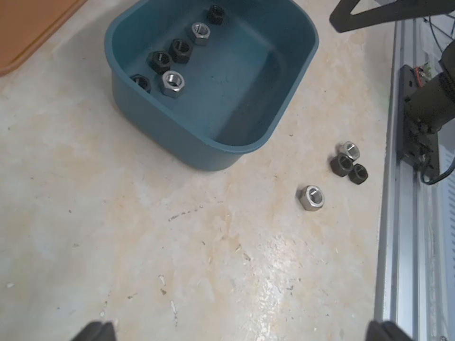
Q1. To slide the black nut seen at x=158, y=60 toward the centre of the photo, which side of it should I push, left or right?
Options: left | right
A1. left

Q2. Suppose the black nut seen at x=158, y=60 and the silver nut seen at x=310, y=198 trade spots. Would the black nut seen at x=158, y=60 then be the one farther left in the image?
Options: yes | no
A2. no

